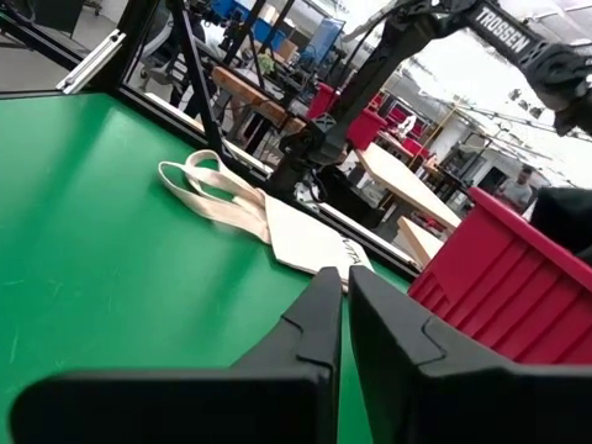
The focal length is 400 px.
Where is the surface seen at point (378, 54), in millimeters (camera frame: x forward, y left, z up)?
(610, -126, 255)

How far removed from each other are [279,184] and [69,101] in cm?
36.2

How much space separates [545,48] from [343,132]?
1.059ft

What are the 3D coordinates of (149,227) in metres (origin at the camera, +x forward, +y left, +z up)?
(0.435, 0.158, -0.006)

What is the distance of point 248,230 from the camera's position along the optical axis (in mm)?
554

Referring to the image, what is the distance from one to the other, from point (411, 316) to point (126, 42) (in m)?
0.813

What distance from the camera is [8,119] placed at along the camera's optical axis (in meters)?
0.457

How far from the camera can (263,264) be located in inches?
20.22

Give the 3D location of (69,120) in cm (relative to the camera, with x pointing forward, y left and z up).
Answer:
(54.6, 30.9, 13.9)

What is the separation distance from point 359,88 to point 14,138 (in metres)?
0.476

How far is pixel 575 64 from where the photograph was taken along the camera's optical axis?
437mm

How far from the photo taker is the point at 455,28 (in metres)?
0.538

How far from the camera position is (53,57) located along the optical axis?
2.419 ft

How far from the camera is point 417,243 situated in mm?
1086

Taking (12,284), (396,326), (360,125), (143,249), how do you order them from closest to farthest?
(396,326) < (12,284) < (143,249) < (360,125)

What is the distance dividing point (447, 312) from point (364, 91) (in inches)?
14.21

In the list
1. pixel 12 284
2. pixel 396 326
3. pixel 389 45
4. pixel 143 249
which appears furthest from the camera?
pixel 389 45

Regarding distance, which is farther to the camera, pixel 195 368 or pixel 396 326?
pixel 195 368

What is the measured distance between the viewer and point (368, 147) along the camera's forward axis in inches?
97.46

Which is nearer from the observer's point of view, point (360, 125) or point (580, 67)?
point (580, 67)

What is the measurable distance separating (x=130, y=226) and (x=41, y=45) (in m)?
0.547

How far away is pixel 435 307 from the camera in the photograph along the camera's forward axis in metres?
0.549

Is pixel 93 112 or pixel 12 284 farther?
pixel 93 112
